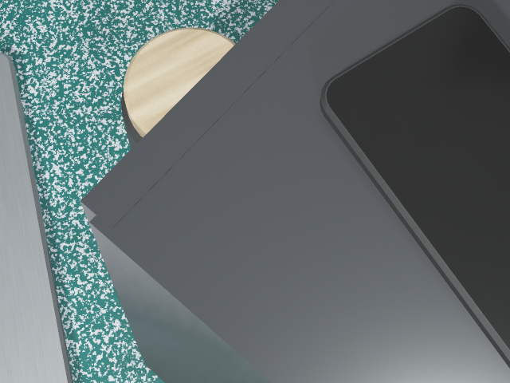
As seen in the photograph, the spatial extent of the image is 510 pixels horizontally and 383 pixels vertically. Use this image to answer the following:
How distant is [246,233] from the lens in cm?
43.0

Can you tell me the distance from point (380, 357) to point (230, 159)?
0.09 metres

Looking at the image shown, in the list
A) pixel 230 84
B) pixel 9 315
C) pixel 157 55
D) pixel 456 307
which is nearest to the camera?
pixel 456 307

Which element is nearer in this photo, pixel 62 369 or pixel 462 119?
pixel 462 119

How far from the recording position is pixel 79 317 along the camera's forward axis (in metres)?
0.68

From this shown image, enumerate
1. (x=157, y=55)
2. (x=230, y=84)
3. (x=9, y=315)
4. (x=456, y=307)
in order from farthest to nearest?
(x=9, y=315)
(x=157, y=55)
(x=230, y=84)
(x=456, y=307)

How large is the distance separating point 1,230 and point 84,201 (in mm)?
263

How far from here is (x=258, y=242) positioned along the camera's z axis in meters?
0.43

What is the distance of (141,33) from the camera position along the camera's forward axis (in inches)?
29.09

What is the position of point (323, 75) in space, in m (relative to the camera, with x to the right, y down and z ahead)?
(0.026, -0.044, 0.451)

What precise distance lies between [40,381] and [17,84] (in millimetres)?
181

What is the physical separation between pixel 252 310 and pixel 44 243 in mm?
287

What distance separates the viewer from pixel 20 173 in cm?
69.5

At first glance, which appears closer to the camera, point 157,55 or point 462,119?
point 462,119

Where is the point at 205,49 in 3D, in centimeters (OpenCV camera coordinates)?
(-2.6, -7.3, 62.0)

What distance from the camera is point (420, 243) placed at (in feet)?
1.39

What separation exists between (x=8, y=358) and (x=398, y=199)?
0.31 meters

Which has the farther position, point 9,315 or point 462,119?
point 9,315

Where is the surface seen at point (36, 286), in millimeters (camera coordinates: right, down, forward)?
(-122, 53, 672)

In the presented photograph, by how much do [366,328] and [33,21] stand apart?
397 millimetres

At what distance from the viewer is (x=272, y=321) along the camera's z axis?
16.51 inches

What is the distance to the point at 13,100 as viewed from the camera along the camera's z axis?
710 millimetres

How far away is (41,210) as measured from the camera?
69.5 centimetres
